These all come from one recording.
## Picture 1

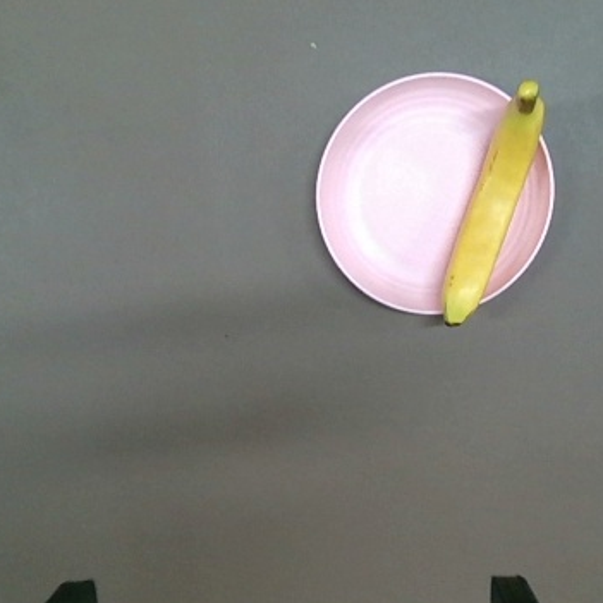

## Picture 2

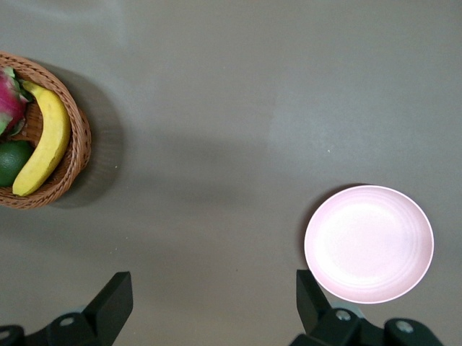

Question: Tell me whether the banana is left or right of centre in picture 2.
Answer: Left.

